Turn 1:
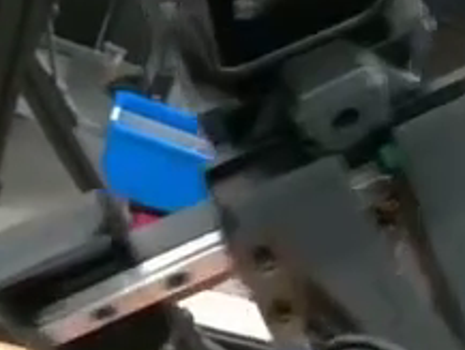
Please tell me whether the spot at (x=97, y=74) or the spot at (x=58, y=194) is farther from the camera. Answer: the spot at (x=97, y=74)
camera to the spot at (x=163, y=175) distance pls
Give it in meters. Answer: approx. 2.01 m
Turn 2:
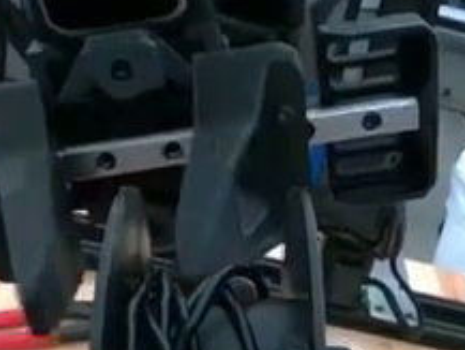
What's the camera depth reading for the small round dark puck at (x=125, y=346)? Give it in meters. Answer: approx. 0.11 m
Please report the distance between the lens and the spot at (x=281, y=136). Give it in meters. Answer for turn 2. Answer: approx. 0.19 m
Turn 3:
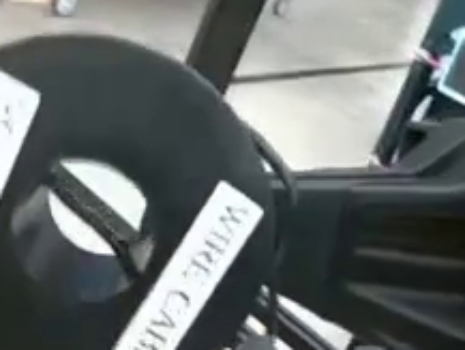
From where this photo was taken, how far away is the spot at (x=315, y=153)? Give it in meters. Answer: approx. 2.92 m
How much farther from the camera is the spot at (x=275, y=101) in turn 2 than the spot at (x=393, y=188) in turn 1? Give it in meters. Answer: 0.03 m
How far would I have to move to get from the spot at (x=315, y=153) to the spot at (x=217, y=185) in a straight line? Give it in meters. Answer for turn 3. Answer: approx. 2.82 m
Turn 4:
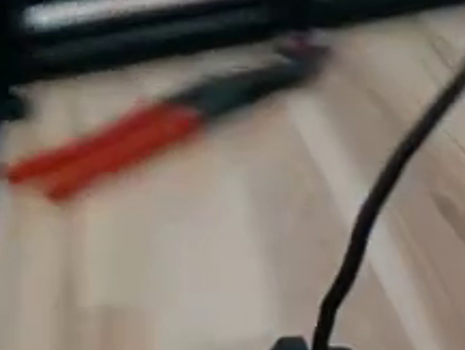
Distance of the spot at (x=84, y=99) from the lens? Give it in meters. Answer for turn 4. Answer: approx. 0.49 m
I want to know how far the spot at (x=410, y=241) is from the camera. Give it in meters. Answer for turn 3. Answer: approx. 0.14 m
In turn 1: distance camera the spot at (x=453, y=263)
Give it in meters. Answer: approx. 0.14 m
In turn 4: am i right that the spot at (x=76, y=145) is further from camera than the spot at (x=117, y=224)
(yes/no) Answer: yes
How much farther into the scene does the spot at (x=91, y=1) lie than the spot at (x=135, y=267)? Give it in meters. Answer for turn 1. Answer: approx. 3.04 m
